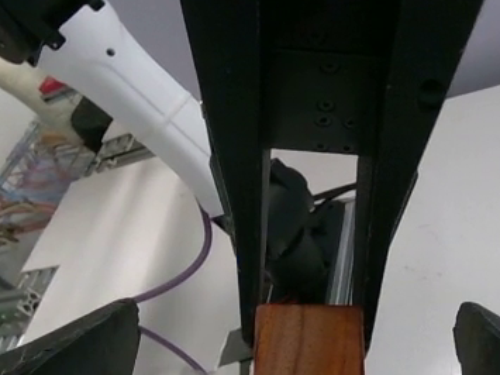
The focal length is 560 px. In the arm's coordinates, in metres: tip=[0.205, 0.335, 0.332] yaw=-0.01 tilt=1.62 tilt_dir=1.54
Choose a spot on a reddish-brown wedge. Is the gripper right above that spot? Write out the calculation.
Reddish-brown wedge: at (309, 346)
Where the gripper would land: (295, 312)
Error right in the image: about 0.002 m
Error up in the image: about -0.009 m
Image right, in the arm's axes = (cos(yaw), sin(yaw)) = (cos(-0.01), sin(-0.01)) = (1.000, -0.010)
Image up, in the arm's axes = (-sin(yaw), cos(yaw)) = (0.010, 1.000)
Move = error right * image right + error up * image up = 0.002 * (1.000, -0.010) + (-0.009) * (0.010, 1.000) = (0.002, -0.009) m
Target = tip + move = (0.205, 0.335) + (0.002, -0.009) = (0.207, 0.326) m
Length of the move = sqrt(0.002^2 + (-0.009)^2) = 0.009 m
Lined up (within 0.02 m)? 0.009 < 0.02, so yes
